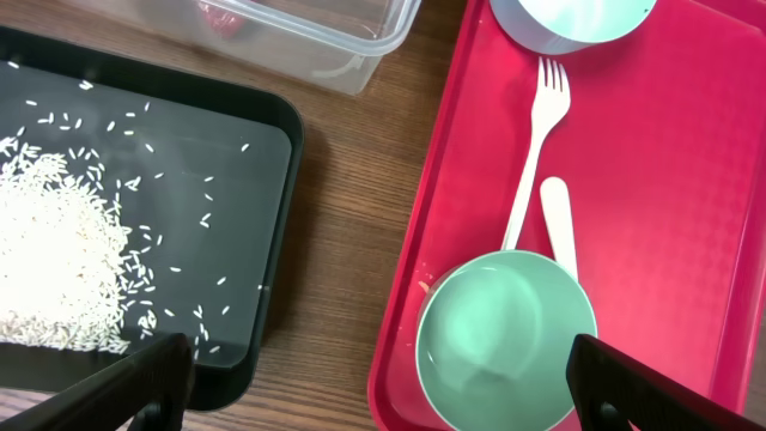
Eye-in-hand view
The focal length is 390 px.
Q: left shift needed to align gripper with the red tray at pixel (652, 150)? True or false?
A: False
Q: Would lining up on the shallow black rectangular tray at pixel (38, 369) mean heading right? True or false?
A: False
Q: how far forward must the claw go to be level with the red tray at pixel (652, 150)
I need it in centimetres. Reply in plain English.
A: In the gripper's forward direction, the gap from the tips to the red tray at pixel (652, 150) measures 23.5 centimetres.
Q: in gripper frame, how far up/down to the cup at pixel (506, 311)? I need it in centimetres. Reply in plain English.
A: The gripper's vertical error to the cup at pixel (506, 311), expressed in its own frame, is 11.4 centimetres down.
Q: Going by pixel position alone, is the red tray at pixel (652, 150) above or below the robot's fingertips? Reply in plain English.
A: The red tray at pixel (652, 150) appears above the robot's fingertips in the photo.
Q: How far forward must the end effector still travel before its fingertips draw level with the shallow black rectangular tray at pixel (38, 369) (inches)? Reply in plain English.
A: The forward offset of the shallow black rectangular tray at pixel (38, 369) from the gripper's fingertips along the tool axis is 3.5 inches.
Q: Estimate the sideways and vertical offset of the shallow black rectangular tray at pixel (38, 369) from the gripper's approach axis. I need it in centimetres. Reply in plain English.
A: The alignment correction needed for the shallow black rectangular tray at pixel (38, 369) in the end effector's frame is 19.8 centimetres to the left and 10.5 centimetres down.
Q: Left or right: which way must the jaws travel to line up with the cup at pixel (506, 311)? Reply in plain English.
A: To center on the cup at pixel (506, 311), the arm must translate right.
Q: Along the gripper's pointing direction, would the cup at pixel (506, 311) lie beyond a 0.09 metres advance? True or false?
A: True
